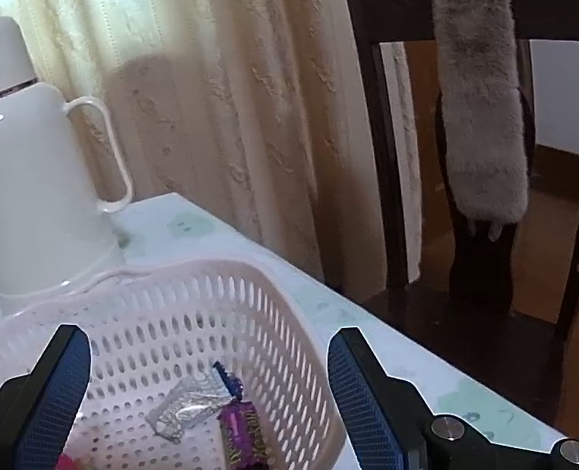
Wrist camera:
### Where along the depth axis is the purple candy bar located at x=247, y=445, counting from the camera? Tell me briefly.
Estimated at 7.9 in.

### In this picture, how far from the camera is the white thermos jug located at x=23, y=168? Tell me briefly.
That's 11.7 in.

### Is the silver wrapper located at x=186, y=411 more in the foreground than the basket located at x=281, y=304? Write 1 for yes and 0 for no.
0

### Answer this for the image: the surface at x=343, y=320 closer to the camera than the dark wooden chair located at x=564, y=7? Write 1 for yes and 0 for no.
1

